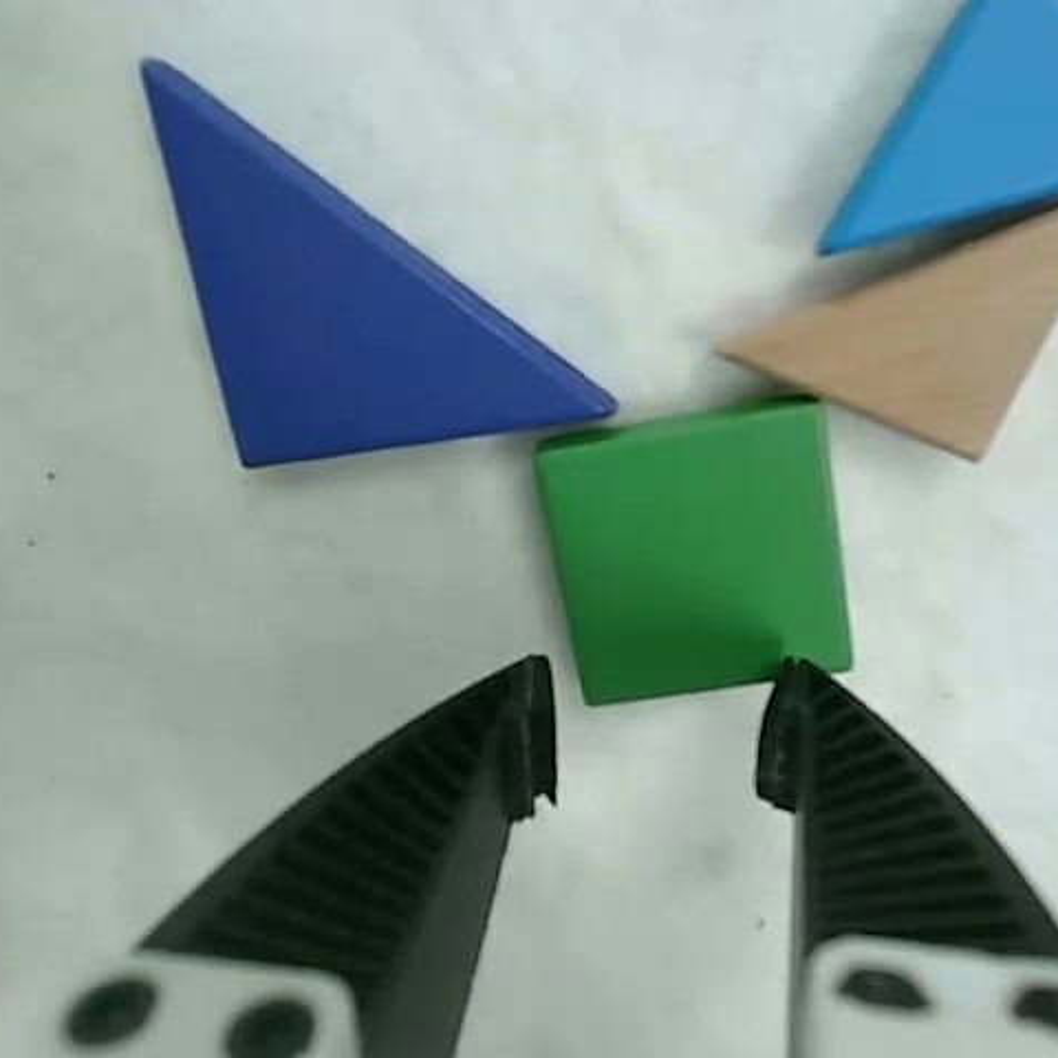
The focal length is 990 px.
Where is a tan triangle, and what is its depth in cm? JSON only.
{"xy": [929, 351], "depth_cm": 11.3}
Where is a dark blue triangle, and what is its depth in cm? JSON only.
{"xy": [351, 347], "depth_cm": 11.8}
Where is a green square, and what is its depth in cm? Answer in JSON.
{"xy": [695, 527], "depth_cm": 12.2}
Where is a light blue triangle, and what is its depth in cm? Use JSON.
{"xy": [1032, 109], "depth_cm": 10.4}
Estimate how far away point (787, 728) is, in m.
0.113
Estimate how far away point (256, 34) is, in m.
0.116
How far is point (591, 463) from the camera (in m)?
0.120
